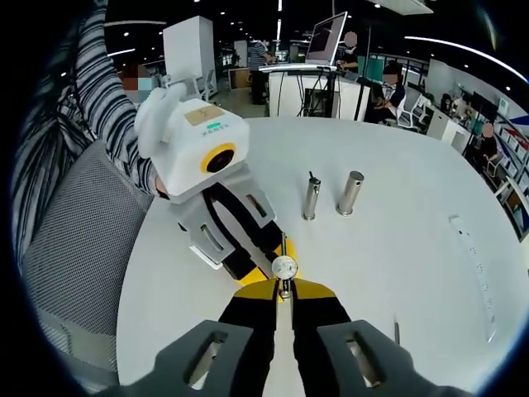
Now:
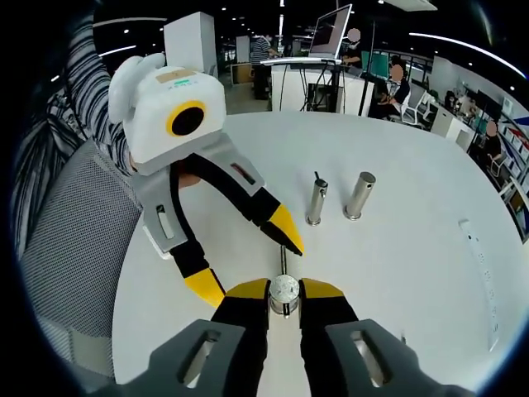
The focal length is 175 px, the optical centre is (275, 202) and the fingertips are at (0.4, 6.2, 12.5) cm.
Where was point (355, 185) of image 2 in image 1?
[346, 183]
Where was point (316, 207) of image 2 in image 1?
[310, 203]
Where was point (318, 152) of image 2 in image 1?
[314, 156]
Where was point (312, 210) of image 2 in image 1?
[307, 206]
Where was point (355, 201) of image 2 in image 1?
[346, 198]
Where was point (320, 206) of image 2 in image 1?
[314, 202]
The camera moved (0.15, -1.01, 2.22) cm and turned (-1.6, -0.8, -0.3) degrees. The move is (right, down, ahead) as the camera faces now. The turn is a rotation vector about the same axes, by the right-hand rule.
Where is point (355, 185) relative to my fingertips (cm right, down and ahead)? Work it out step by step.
Match in image 1: (346, 183)
Lens distortion: small
Corrected for the turn = (346, 183) rotated by (1.6, 0.8, 0.3) degrees = (349, 178)
Parallax in y = 178 - 185 = -7 px, too small to triangulate
Depth by eye ≈ 19.0 cm
Right of the camera ≈ 9.4 cm
Down from the camera ≈ -2.0 cm
Offset = (right, down, depth) - fingertips = (9.4, -2.0, 19.0) - (0.4, 6.2, 12.5) = (9.0, -8.2, 6.5) cm
Between the fingers? no
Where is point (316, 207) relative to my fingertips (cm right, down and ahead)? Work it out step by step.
Match in image 1: (310, 203)
Lens distortion: small
Corrected for the turn = (310, 203) rotated by (1.6, 0.8, 0.3) degrees = (313, 198)
Parallax in y = 198 - 207 = -9 px, too small to triangulate
Depth by eye ≈ 18.6 cm
Right of the camera = (x - centre x) * depth / focal length = (316 - 275) * 18.6 / 175 = 4.4 cm
Down from the camera = (y - centre y) * depth / focal length = (207 - 202) * 18.6 / 175 = 0.5 cm
Offset = (right, down, depth) - fingertips = (4.4, 0.5, 18.6) - (0.4, 6.2, 12.5) = (4.0, -5.7, 6.1) cm
Between the fingers? no
